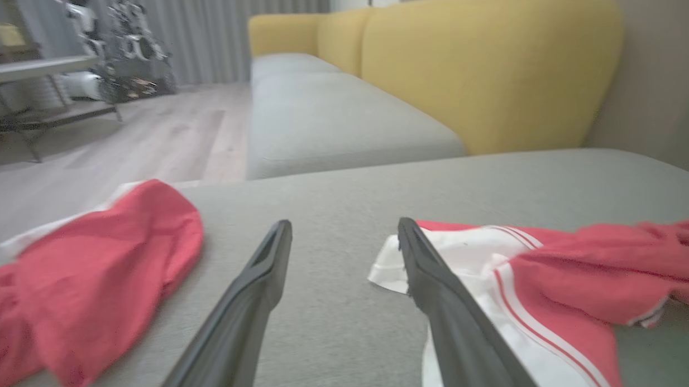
What is the depth value of the point at 288,124?

About 73cm

What's the z-distance of the point at 148,112 from the camera?

About 221cm

What is the true 3D distance from the seat at 488,181 to the point at 175,21?

About 377cm

Distance of the point at 428,44 relative to the point at 288,124?

About 56cm

Is the seat at 488,181 farther from the camera than the point at 175,21?

Nope

So how far away from us is the point at 245,238 in this picture?

About 31cm

Any idea how far the point at 140,100 is from the point at 245,238?

About 310cm

Of the point at 428,44 and the point at 140,100, which one is farther from the camera?

The point at 140,100

